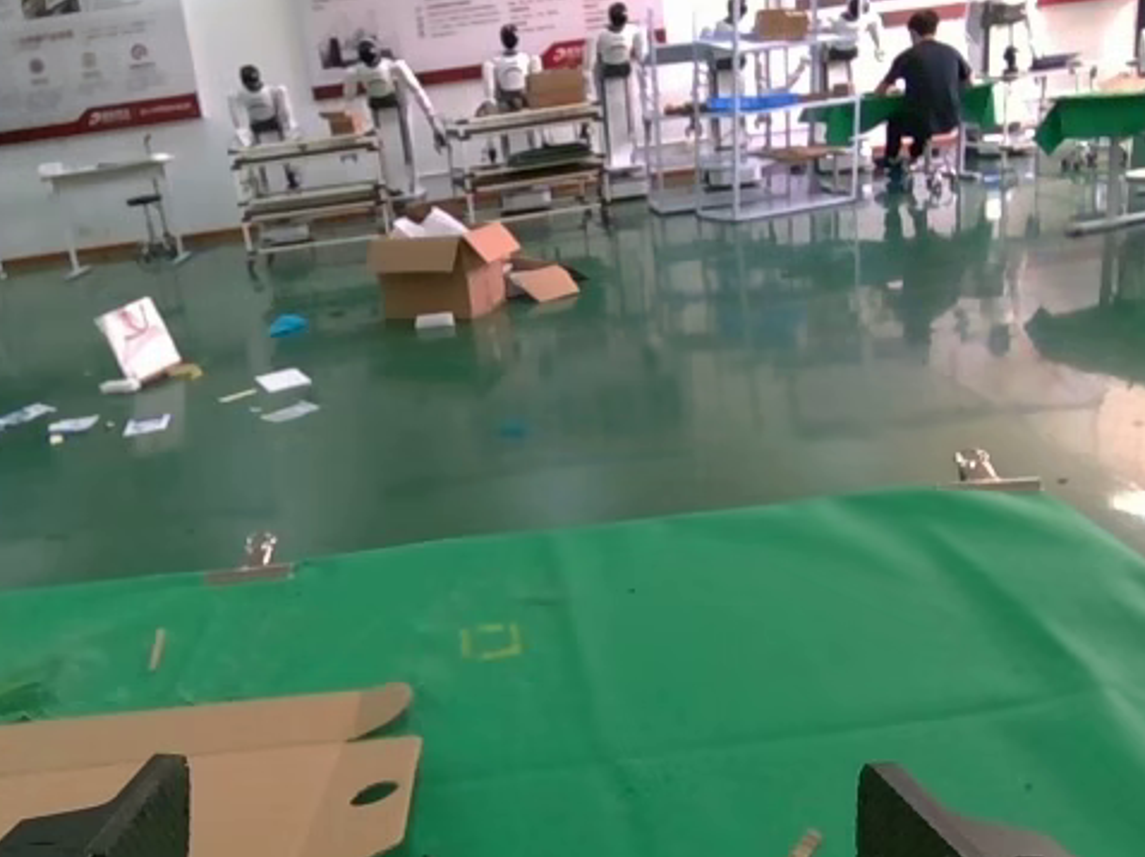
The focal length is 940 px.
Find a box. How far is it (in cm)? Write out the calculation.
Pixel: (432, 274)
Endpoints: (379, 283), (502, 268)
Span in pixels = √((502 - 379)² + (283 - 268)²) = 124 px
Real span ≈ 58.8 cm
Distance from the camera = focal length × real span / span in pixels = 940 × 58.8 / 124 = 445.7 cm
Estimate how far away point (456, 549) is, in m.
0.753
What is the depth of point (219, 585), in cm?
74.7
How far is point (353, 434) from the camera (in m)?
3.445
